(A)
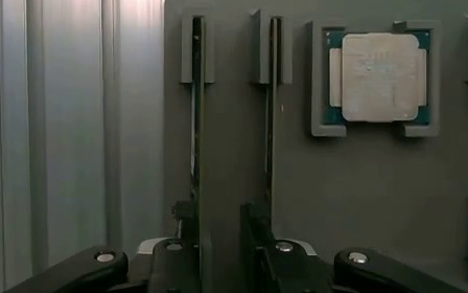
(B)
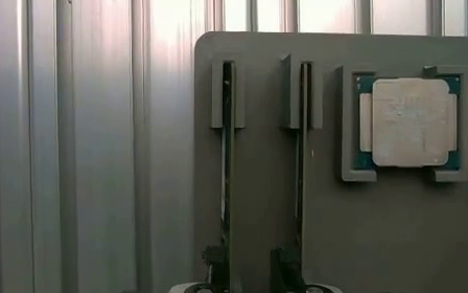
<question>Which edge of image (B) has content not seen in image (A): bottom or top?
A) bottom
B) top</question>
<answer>B)</answer>
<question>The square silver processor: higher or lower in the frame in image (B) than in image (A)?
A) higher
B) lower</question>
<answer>B)</answer>
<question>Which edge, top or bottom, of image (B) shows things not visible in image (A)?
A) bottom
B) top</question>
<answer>B)</answer>
